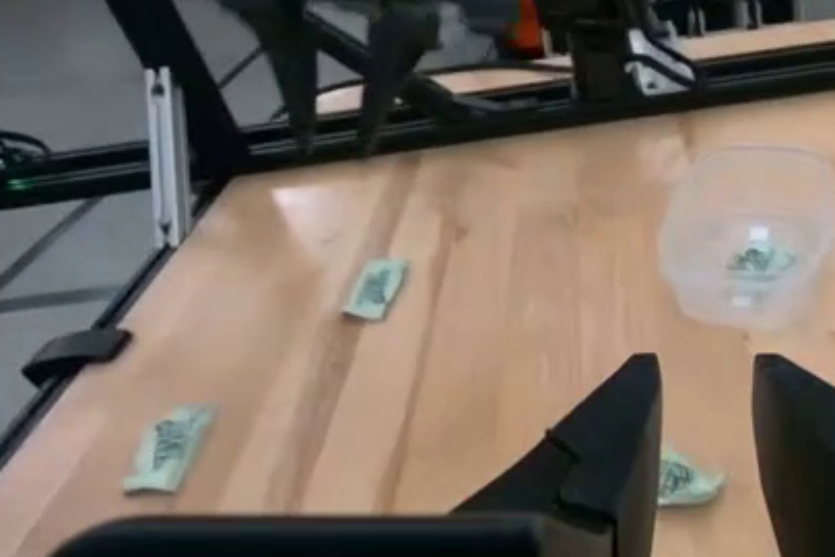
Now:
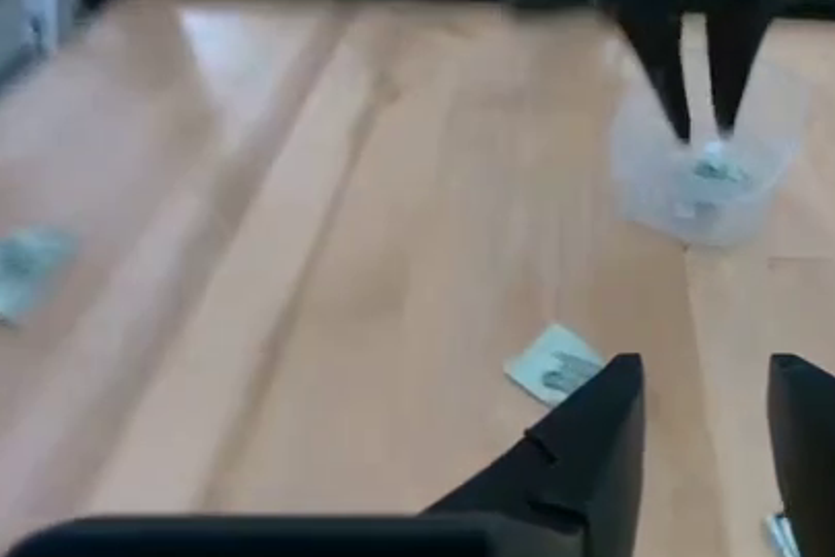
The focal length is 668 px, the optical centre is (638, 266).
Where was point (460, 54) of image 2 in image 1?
[515, 185]
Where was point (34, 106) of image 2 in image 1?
[168, 297]
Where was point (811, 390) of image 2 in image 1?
on the gripper
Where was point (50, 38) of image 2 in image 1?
[175, 236]
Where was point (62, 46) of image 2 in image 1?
[183, 241]
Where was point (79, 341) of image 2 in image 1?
[227, 502]
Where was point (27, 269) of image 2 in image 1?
[180, 443]
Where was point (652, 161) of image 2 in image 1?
[702, 258]
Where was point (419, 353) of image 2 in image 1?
hidden
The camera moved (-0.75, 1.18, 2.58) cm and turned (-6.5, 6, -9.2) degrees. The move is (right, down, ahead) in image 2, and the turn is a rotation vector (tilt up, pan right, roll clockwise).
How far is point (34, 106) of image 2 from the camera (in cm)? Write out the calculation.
In image 1: (168, 297)
Lens distortion: too large to triangulate
Depth by eye ≈ 40.6 cm
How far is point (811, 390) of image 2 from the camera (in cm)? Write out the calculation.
In image 1: it moves with the camera, so can't triangulate
Depth by eye ≈ 9.0 cm
